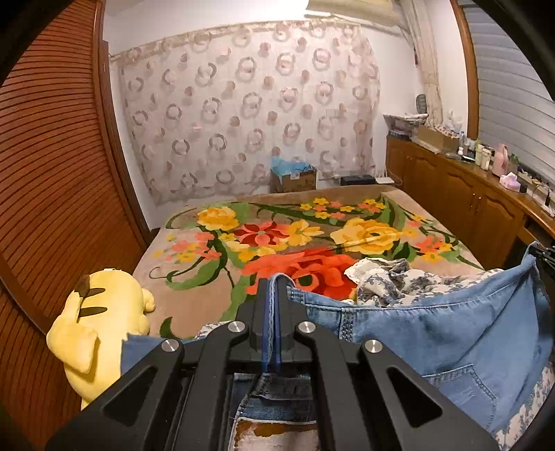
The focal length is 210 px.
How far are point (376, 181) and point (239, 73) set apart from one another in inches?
59.76

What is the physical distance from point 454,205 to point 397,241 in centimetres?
85.8

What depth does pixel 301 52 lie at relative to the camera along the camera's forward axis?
4.084 feet

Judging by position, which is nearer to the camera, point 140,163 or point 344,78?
point 344,78

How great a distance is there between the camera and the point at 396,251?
28.37 inches

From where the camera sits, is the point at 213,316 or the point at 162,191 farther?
the point at 162,191

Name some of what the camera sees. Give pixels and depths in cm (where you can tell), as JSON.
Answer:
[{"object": "floral blanket", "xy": [278, 236], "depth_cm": 87.9}, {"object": "blue denim pants", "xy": [451, 333]}, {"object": "yellow plush toy", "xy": [101, 319], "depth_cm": 33.9}]

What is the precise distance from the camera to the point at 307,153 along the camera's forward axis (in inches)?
67.93

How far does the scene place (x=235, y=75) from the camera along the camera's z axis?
130.7 centimetres

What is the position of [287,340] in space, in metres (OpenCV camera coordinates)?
(0.006, 0.040, 0.073)

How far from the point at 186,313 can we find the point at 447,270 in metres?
0.890

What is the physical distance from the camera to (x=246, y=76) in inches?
52.14

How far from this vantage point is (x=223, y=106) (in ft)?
4.692

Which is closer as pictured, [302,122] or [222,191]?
[302,122]

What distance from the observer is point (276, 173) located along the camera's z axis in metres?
1.648

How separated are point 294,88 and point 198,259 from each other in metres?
1.493

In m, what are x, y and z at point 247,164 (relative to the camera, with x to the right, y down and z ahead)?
(-0.198, -0.568, 1.705)

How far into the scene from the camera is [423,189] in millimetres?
1407
